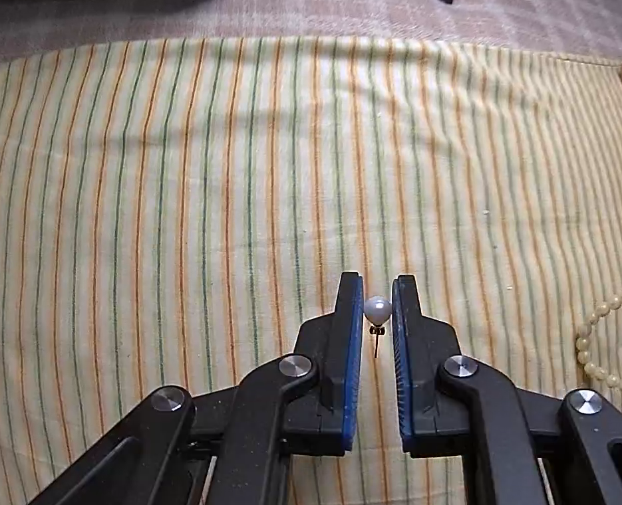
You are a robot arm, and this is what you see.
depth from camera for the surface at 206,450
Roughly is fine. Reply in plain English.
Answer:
Seen from the camera, the surface at 206,450 lies at a depth of 0.08 metres.
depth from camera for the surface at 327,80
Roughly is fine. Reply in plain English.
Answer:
Seen from the camera, the surface at 327,80 lies at a depth of 0.18 metres.
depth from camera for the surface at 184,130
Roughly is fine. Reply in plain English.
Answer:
Seen from the camera, the surface at 184,130 lies at a depth of 0.17 metres.
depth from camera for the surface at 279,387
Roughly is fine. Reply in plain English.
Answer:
Seen from the camera, the surface at 279,387 lies at a depth of 0.08 metres.
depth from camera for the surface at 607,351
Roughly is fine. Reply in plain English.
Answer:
Seen from the camera, the surface at 607,351 lies at a depth of 0.18 metres.
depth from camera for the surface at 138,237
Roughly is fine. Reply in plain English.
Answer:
Seen from the camera, the surface at 138,237 lies at a depth of 0.16 metres.
